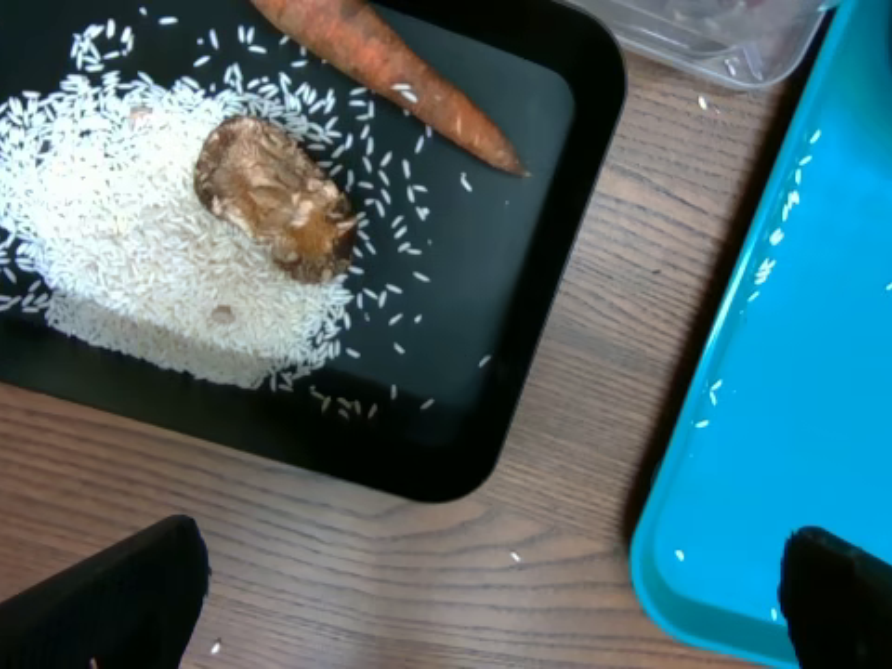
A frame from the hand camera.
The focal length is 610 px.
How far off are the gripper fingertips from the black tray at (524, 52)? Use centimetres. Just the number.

20.5

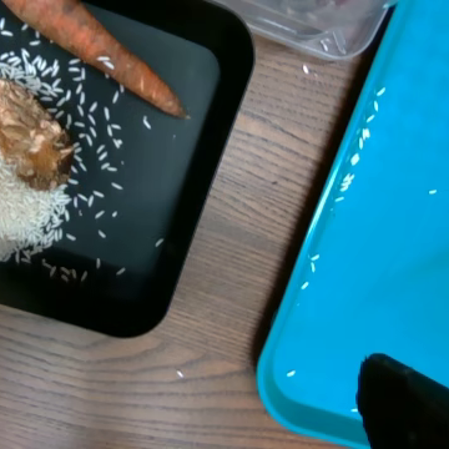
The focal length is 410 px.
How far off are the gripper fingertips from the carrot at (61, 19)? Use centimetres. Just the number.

19.6

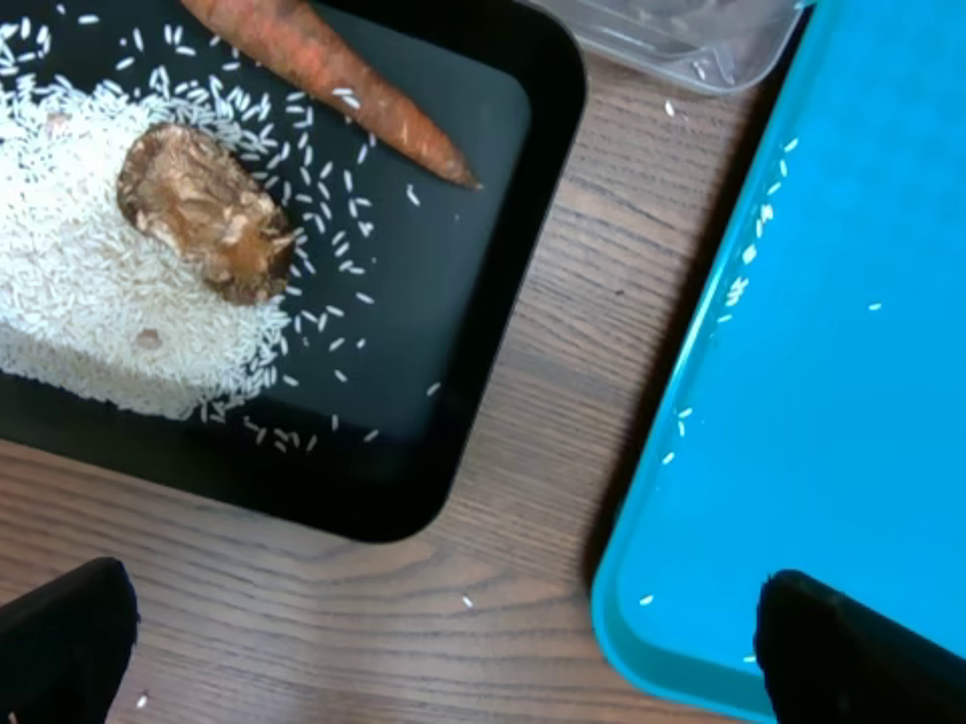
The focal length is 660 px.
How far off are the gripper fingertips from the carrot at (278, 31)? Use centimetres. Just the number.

19.5

